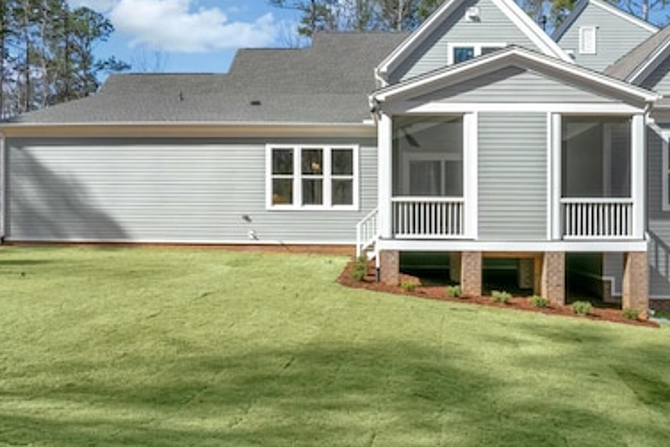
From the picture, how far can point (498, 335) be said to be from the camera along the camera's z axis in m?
8.17

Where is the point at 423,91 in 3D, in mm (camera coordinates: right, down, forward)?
(1719, -2559, 10786)

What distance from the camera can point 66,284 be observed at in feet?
33.4

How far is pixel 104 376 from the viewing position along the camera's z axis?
579 centimetres

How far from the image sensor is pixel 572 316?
33.3 feet

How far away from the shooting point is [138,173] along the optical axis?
16.4 metres

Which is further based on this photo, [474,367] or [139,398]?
[474,367]

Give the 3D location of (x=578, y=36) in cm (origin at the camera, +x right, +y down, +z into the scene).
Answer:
(727, -559, 1618)

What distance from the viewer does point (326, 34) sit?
21207 mm

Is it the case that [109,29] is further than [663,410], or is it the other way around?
[109,29]

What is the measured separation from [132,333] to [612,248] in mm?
8694

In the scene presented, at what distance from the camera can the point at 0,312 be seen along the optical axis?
8.04m

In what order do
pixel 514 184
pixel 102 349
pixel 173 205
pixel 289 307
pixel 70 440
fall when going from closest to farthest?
pixel 70 440 < pixel 102 349 < pixel 289 307 < pixel 514 184 < pixel 173 205

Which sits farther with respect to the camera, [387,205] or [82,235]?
[82,235]

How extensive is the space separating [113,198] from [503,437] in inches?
559

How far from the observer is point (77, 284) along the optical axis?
10201 mm

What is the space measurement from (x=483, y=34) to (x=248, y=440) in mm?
13524

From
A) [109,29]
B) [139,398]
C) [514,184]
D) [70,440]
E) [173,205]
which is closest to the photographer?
[70,440]

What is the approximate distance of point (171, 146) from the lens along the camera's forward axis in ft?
53.1

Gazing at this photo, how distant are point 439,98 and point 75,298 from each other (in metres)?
7.08

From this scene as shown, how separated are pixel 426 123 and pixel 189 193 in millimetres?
6847

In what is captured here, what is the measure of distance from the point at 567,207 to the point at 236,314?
678 centimetres

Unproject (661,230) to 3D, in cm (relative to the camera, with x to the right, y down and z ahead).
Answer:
(736, 16, 1237)
